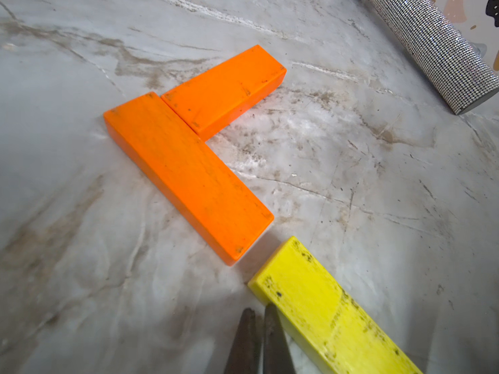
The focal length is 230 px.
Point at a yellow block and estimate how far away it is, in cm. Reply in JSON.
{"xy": [334, 331], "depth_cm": 9.5}
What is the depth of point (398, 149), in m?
0.186
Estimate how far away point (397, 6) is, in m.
0.256
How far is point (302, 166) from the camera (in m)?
0.147
